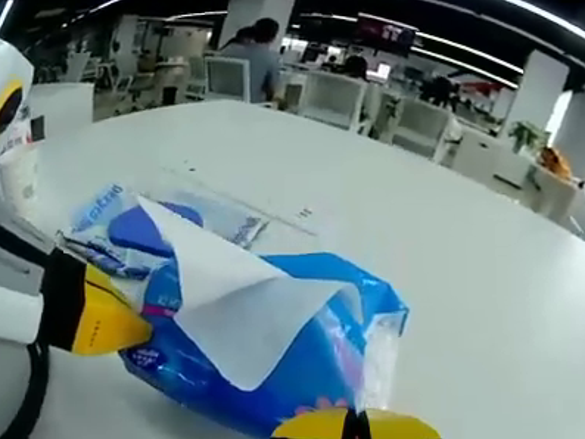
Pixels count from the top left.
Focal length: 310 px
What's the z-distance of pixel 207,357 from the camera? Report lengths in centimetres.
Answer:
The camera is 12 cm from pixel 207,357.
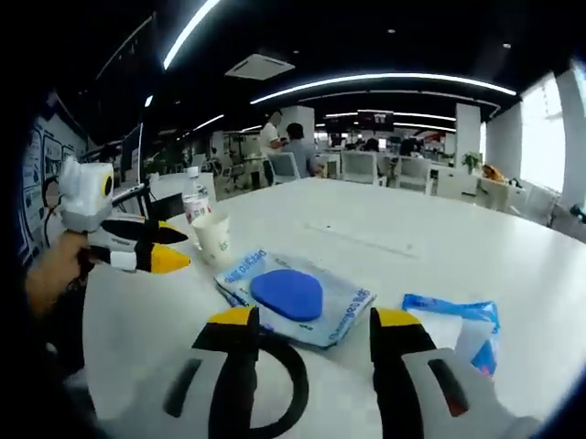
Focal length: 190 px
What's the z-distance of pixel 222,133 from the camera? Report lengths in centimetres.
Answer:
The camera is 519 cm from pixel 222,133.
